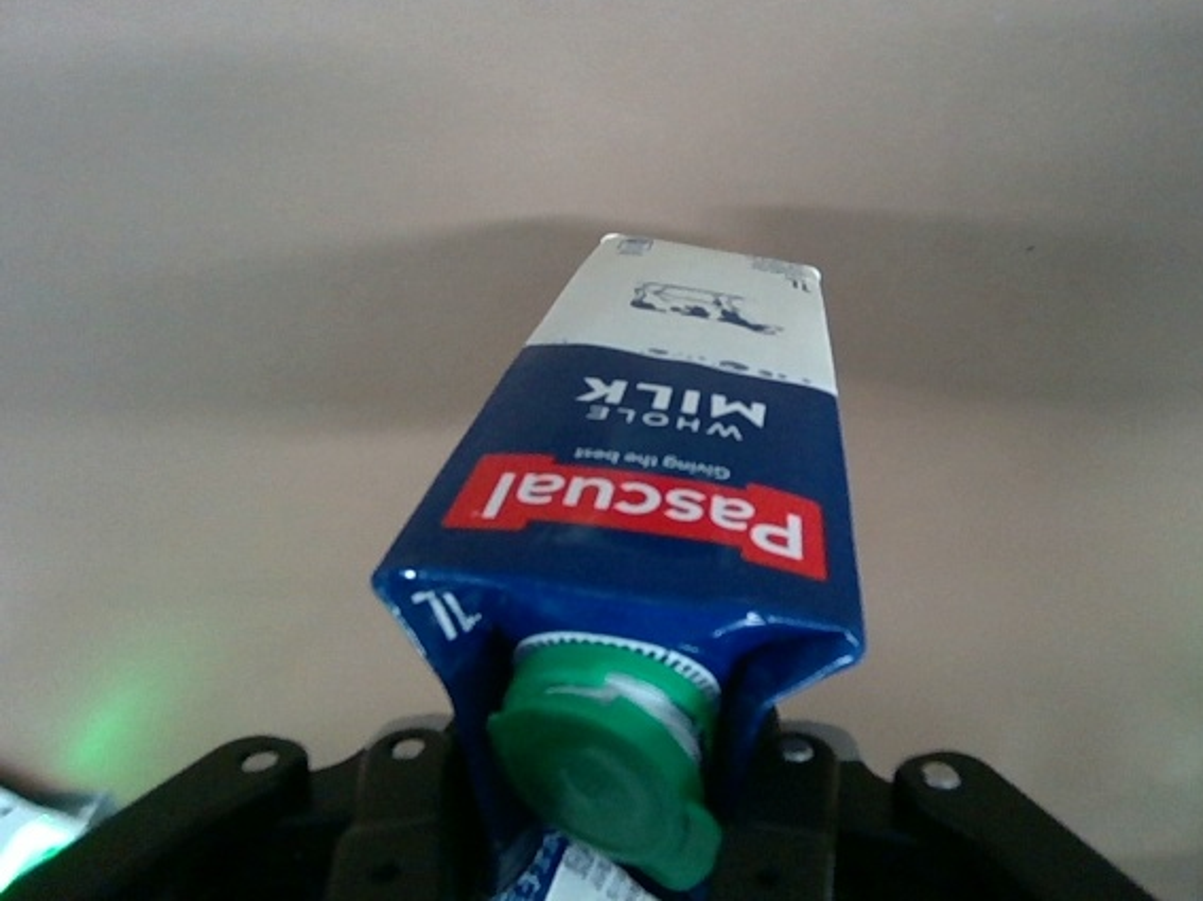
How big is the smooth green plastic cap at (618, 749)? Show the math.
Physical size: about 2.8 cm
Opposite edges: (509, 691), (702, 795)
Size in pixels = sqrt((702 - 509)^2 + (795 - 691)^2) = 219 px
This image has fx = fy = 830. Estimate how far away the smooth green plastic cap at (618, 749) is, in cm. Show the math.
Depth = focal length * physical size / size in pixels = 830 * 2.8 / 219 = 10.6 cm
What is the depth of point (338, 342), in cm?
38.1
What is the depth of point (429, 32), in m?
0.315
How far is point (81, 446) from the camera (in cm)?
40.4
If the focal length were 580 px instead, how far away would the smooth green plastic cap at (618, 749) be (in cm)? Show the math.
Depth = focal length * physical size / size in pixels = 580 * 2.8 / 219 = 7.4 cm
